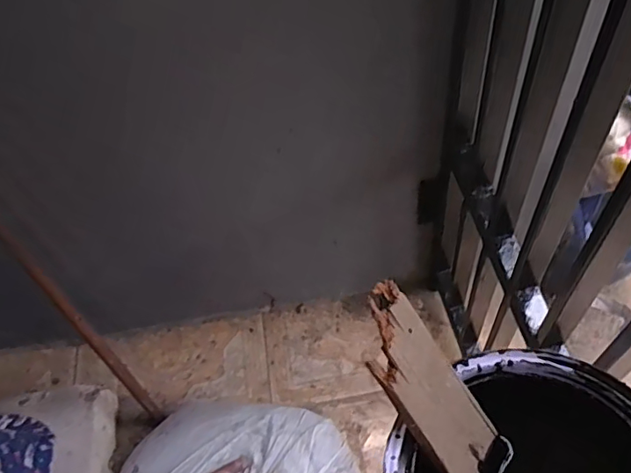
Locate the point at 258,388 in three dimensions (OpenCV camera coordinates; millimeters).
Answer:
(-115, 314, 1111)

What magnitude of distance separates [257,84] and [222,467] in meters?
0.646

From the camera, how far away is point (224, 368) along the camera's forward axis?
116.6 centimetres

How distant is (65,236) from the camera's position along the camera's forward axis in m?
0.892

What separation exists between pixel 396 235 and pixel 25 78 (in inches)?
25.68

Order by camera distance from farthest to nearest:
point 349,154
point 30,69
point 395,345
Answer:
1. point 349,154
2. point 30,69
3. point 395,345

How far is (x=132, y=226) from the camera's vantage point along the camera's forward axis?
0.956 metres

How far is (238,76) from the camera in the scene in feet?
2.944

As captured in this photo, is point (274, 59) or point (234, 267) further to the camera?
point (234, 267)

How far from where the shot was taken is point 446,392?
195 mm

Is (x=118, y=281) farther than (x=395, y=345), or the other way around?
(x=118, y=281)

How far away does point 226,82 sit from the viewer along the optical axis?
0.891 m

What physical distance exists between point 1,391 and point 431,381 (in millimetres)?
1306

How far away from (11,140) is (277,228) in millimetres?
522

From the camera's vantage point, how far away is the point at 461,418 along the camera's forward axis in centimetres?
19.6

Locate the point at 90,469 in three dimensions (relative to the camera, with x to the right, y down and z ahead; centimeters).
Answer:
(-39.6, 41.4, 97.2)

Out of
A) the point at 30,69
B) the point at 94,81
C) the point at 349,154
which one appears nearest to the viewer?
the point at 30,69

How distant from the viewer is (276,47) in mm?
907

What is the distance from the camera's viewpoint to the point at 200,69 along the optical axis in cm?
83.8

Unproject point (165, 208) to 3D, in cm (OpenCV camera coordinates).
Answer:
(-25.2, -4.4, 96.7)

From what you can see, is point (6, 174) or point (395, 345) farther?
point (6, 174)

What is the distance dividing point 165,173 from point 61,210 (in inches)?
6.40

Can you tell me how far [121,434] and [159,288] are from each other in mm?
321
